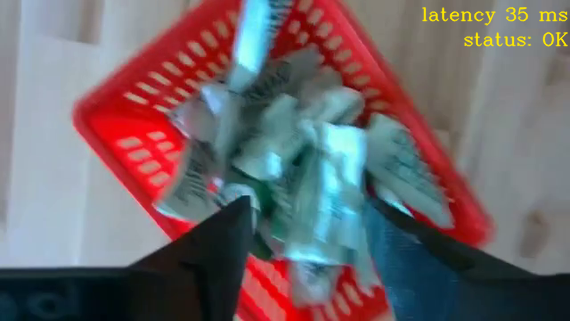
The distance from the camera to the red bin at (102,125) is 11.8 cm.
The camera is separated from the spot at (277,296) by 15.1 cm.
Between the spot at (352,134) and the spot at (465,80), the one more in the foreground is the spot at (352,134).
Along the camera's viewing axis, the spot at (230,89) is 13.2 cm out.
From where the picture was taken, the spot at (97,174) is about 17.0 cm away.
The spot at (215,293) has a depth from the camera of 6.9 cm.
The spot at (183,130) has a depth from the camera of 16.1 cm.
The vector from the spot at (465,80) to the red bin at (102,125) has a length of 19.8 cm.
